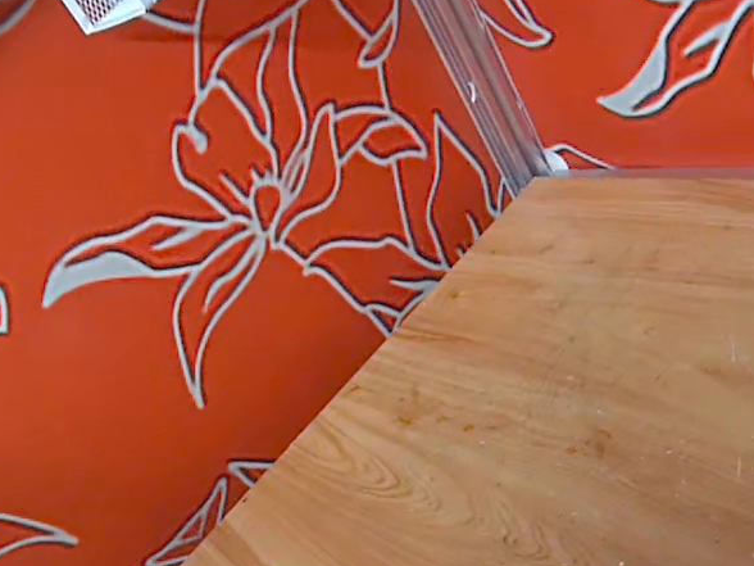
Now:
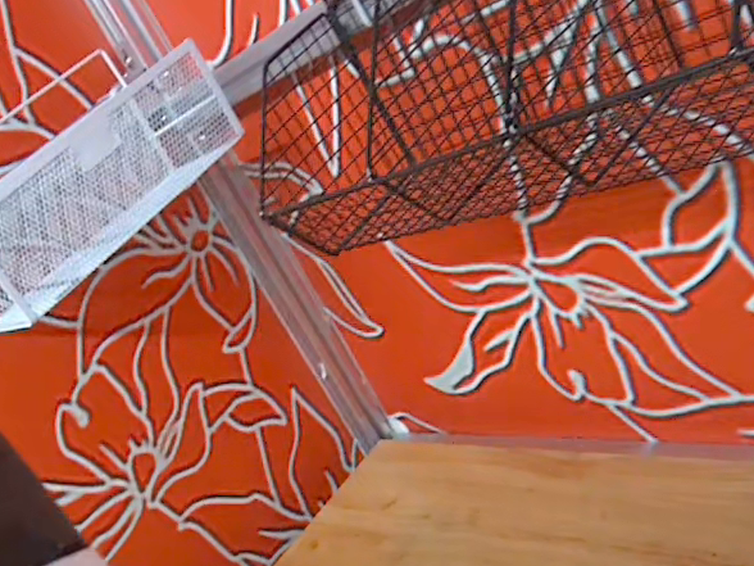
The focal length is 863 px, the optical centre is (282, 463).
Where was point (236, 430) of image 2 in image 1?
[370, 162]
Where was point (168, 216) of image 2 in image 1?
out of view
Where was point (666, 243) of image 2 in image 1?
out of view
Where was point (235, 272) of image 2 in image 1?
out of view
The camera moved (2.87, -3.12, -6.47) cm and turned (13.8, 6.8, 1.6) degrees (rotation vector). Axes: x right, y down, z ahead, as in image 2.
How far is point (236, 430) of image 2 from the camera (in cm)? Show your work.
Match in image 1: (370, 162)
Lens distortion: small, but non-square pixels can throw off triangulation
Estimated depth ≈ 93.0 cm
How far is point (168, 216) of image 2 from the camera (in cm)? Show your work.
Match in image 1: out of view, so can't triangulate
Estimated depth ≈ 87.3 cm
